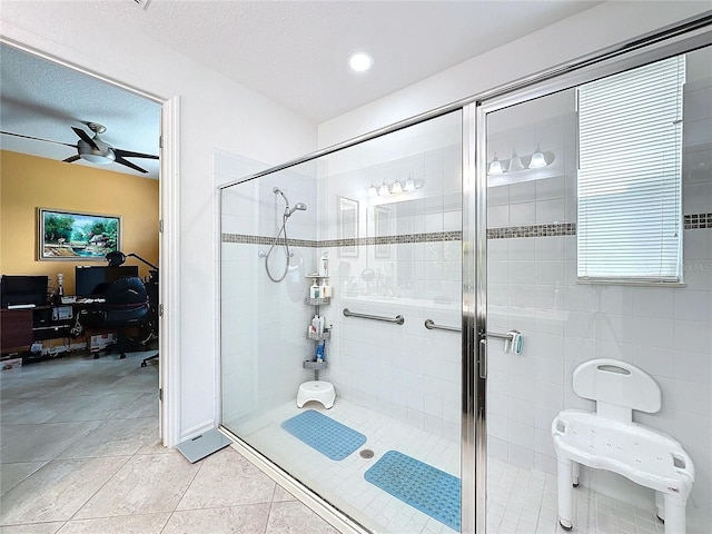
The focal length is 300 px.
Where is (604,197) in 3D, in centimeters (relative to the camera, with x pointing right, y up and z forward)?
(120, 34, 147)

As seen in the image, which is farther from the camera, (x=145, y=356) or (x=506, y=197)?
(x=145, y=356)

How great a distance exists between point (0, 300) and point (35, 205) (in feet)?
3.89

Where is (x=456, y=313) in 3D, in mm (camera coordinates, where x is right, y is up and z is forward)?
(577, -264, 1737)

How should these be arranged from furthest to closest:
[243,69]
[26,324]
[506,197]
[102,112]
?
[26,324] → [102,112] → [243,69] → [506,197]

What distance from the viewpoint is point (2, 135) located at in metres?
3.22

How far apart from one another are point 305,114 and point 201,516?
2.84 metres

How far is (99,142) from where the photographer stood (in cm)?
301

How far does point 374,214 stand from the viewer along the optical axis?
225 cm

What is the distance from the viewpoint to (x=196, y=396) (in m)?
2.03

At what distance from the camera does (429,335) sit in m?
1.99

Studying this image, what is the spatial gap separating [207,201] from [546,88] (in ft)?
6.53

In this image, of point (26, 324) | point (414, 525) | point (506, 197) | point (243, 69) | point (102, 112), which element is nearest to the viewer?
point (414, 525)

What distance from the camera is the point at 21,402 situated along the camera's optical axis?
8.14ft

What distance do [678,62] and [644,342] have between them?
3.98 ft

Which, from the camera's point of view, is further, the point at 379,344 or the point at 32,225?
the point at 32,225

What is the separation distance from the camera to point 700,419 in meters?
1.30

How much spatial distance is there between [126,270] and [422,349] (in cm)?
438

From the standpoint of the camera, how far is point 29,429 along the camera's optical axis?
6.81 feet

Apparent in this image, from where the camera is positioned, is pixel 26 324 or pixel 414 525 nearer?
pixel 414 525

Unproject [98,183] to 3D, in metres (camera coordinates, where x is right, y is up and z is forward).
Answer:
(-3.58, 1.17, 4.21)

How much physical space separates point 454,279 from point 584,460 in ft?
3.14

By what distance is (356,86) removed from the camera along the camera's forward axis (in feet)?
7.47
